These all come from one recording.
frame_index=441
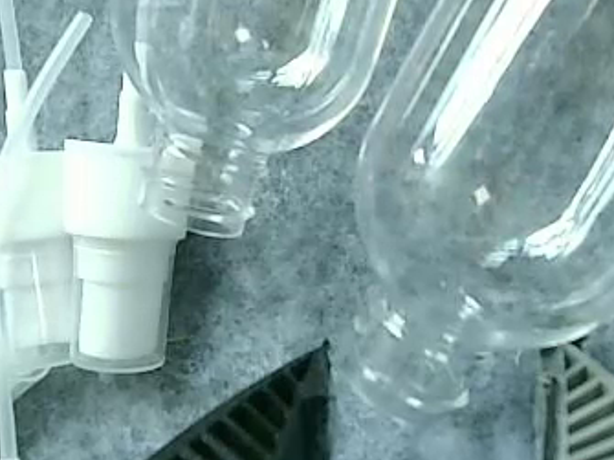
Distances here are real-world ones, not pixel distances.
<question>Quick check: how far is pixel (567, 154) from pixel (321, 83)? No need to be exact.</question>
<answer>4 centimeters</answer>
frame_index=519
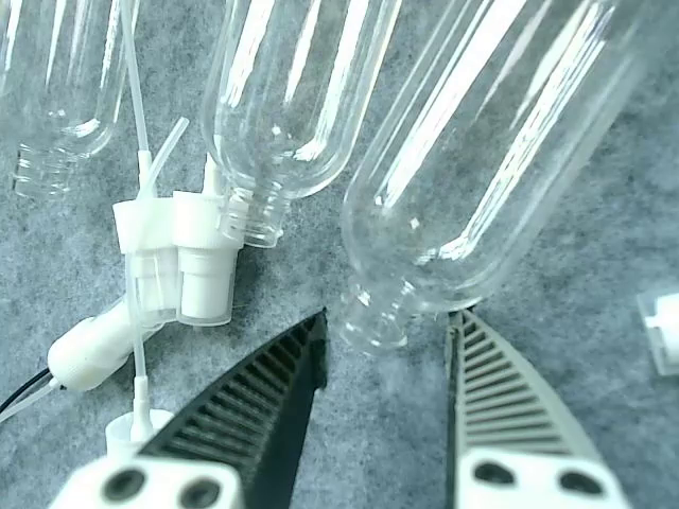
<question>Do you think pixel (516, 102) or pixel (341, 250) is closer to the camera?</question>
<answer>pixel (516, 102)</answer>
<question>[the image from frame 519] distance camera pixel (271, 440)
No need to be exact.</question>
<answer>9 centimeters</answer>
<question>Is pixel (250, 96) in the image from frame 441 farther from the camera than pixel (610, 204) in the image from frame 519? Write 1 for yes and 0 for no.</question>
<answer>1</answer>
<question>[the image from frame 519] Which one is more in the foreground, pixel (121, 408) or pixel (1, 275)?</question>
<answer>pixel (121, 408)</answer>
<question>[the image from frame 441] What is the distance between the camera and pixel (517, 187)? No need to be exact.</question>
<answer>12 centimeters</answer>
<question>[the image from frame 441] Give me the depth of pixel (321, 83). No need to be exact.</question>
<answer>13 centimeters</answer>
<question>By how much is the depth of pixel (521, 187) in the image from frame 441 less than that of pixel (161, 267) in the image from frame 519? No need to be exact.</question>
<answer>3 centimeters</answer>
